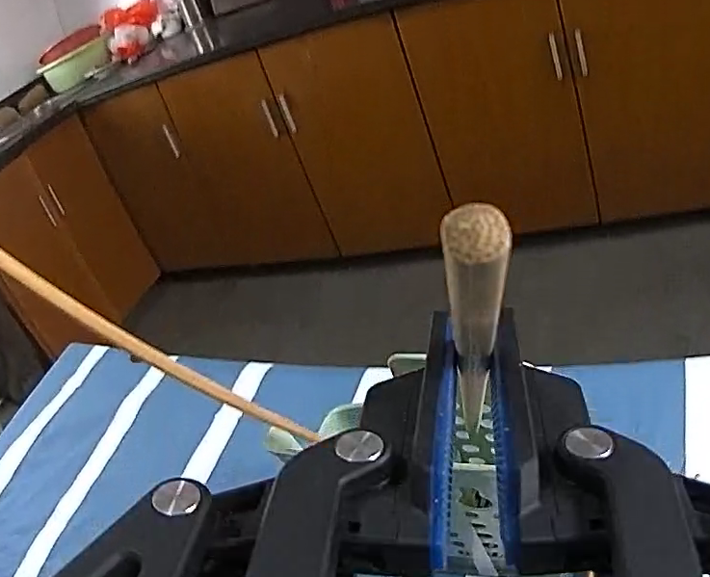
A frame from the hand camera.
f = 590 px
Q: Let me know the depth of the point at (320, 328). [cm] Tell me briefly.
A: Along the camera's viewing axis, the point at (320, 328) is 164.6 centimeters out.
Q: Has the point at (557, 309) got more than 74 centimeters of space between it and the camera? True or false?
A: True
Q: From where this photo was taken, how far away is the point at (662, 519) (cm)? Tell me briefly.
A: Seen from the camera, the point at (662, 519) lies at a depth of 6.1 centimeters.
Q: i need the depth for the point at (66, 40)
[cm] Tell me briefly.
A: The z-distance from the camera to the point at (66, 40) is 194.2 centimeters.
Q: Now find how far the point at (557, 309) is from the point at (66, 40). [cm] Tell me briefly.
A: The point at (66, 40) and the point at (557, 309) are 195.2 centimeters apart.
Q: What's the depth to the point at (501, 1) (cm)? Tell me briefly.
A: The point at (501, 1) lies at roughly 114.6 centimeters from the camera.
